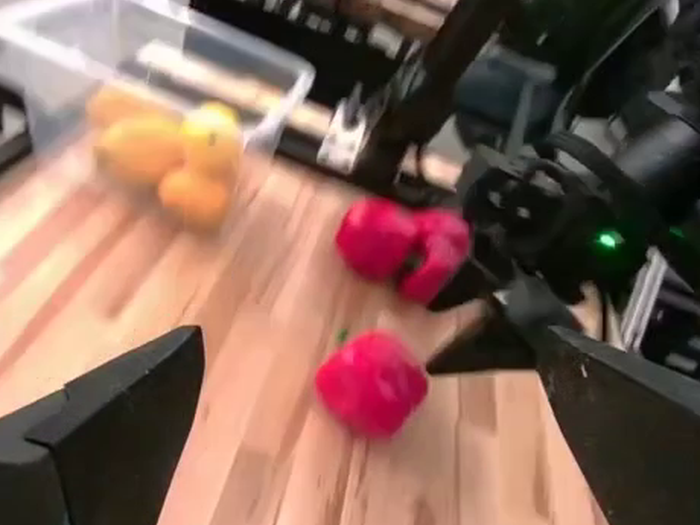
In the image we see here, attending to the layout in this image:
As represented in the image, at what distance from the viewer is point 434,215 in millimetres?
585

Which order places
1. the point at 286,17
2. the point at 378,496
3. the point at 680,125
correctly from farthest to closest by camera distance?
the point at 286,17 > the point at 378,496 > the point at 680,125

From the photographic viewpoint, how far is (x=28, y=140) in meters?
0.50

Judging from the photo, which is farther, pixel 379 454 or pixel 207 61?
pixel 207 61

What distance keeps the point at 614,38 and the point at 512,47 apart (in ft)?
1.04

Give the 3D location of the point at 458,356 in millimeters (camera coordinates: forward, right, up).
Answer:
(312, 68, -59)

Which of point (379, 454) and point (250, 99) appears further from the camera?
point (250, 99)

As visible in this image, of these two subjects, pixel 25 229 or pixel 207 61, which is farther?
pixel 207 61

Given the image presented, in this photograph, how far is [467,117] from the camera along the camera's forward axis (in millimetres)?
1900

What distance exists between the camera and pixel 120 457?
7.1 centimetres

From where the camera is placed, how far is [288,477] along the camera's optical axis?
0.36m

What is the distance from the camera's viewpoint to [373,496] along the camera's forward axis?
37.1 cm

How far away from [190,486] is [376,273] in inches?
11.32

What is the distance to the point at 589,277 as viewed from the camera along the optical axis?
296mm

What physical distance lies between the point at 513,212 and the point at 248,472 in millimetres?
255

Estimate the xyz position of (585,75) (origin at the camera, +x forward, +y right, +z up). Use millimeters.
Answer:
(1721, 808, 644)

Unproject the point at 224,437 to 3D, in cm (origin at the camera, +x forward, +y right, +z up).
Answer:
(36.5, -9.4, -13.2)

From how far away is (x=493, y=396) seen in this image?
0.49 metres

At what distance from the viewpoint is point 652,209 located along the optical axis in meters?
0.28

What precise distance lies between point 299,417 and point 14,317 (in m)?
0.24

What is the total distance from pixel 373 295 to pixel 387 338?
120mm

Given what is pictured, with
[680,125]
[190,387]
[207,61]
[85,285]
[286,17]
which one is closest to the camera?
[190,387]

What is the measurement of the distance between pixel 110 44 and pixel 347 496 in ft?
1.74
